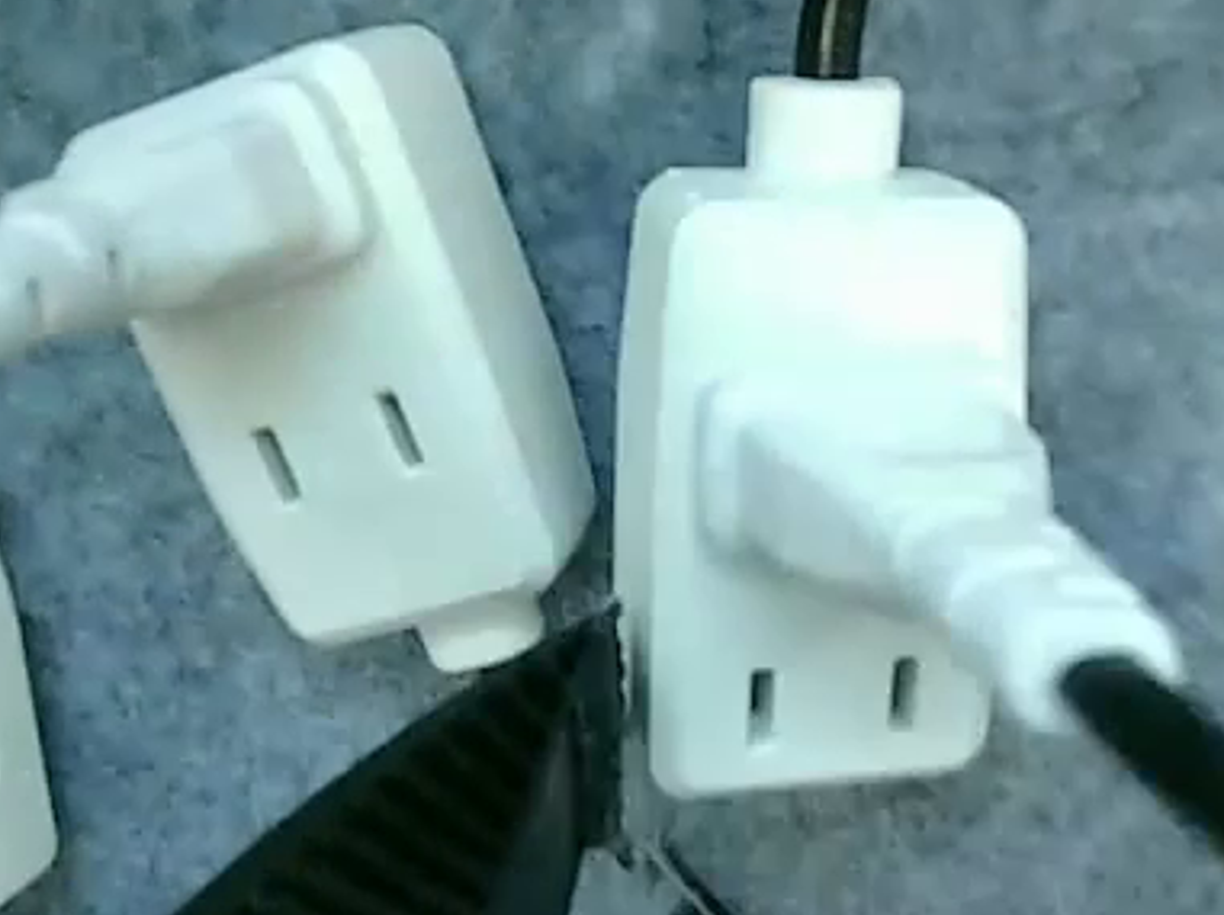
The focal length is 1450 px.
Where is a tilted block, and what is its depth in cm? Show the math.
Pixel: (390, 380)
Edge pixels: (178, 432), (538, 303)
Apparent size = sqrt((538 - 178)^2 + (432 - 303)^2) = 382 px
Physical size ≈ 3.1 cm
Distance from the camera = focal length * physical size / apparent size = 1450 * 3.1 / 382 = 11.8 cm
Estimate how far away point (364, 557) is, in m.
0.121
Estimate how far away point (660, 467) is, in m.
0.109
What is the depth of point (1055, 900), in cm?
14.2
